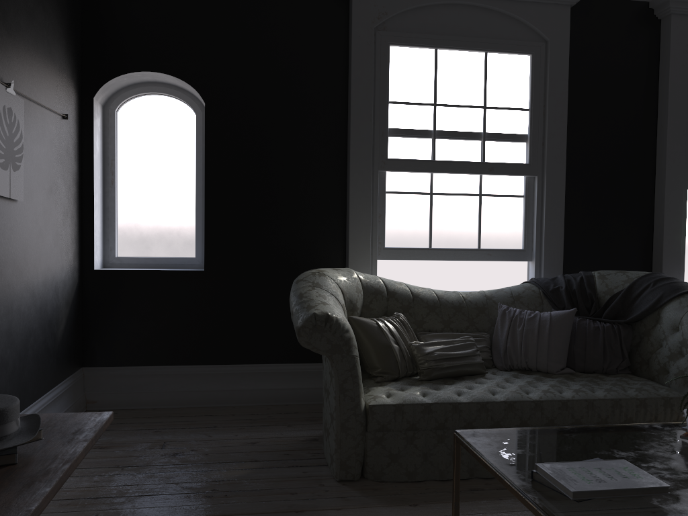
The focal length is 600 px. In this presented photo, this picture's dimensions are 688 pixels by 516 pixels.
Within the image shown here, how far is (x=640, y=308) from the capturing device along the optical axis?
4.10 m

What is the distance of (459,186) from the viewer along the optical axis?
4985mm

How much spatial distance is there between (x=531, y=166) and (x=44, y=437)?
4.27 meters

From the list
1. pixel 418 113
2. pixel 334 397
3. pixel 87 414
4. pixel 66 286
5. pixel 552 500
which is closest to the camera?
pixel 552 500

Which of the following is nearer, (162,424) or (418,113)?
(162,424)

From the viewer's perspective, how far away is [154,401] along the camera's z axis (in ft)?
15.3

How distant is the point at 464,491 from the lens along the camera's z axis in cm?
316

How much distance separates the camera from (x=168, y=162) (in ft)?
16.3

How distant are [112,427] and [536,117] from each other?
4087 millimetres

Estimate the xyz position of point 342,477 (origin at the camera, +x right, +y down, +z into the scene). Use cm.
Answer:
(-1, 113, 326)

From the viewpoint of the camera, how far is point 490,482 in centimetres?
328

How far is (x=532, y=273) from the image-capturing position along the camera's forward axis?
508cm

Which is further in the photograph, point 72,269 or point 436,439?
point 72,269

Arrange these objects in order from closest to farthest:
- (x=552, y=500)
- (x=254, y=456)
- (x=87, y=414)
1. (x=552, y=500)
2. (x=87, y=414)
3. (x=254, y=456)

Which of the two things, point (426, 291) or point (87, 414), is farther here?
point (426, 291)

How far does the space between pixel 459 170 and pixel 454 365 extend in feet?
5.97

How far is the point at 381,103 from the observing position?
188 inches

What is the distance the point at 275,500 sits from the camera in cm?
301

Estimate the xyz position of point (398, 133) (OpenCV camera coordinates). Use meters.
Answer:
(0.44, -1.11, 4.83)

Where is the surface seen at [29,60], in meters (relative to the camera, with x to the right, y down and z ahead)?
(-1.83, -1.21, 3.46)

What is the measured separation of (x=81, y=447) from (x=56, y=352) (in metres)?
2.57

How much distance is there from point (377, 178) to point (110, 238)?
2232 millimetres

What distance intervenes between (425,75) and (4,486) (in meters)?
4.28
